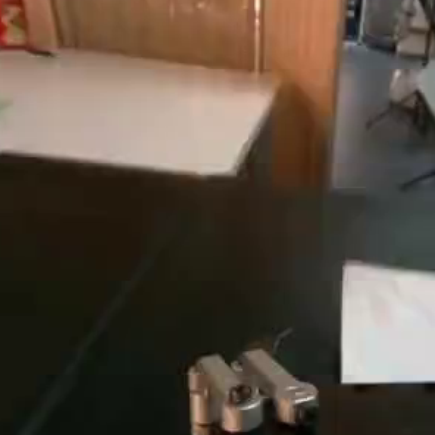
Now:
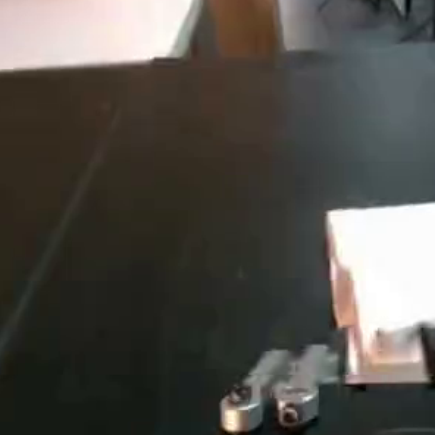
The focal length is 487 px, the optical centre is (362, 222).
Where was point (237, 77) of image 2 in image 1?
[286, 209]
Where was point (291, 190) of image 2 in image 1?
[316, 343]
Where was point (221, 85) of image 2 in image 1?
[270, 215]
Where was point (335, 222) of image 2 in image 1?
hidden
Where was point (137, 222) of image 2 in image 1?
[165, 348]
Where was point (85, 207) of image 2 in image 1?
[121, 321]
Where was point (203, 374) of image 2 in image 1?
out of view
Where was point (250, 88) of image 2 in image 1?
[296, 223]
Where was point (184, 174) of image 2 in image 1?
[219, 303]
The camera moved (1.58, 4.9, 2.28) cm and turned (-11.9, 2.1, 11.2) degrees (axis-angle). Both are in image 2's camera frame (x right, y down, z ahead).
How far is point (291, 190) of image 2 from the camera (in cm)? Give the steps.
Same point in image 1: (316, 343)
Lens distortion: small
With the camera's turn undone = (316, 343) rotated by (11.9, -2.1, -11.2) degrees = (314, 248)
Disparity in y = 248 - 190 = 58 px
Pixels from centre = 248 - 222 = 26 px
Depth = (focal length * move down - pixels from centre * move ahead) / disparity = (487 * 4.9 - 26 * 2.28) / 58 = (2386.3 - 59.28) / 58 = 2327.02 / 58 = 40.1 cm
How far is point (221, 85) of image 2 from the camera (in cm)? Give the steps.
Same point in image 1: (270, 215)
Lens distortion: small
With the camera's turn undone = (270, 215) rotated by (11.9, -2.1, -11.2) degrees = (240, 133)
Disparity in y = 133 - 85 = 48 px
Pixels from centre = 133 - 222 = -89 px
Depth = (focal length * move down - pixels from centre * move ahead) / disparity = (487 * 4.9 - (-89) * 2.28) / 48 = (2386.3 - (-202.92)) / 48 = 2589.22 / 48 = 53.9 cm
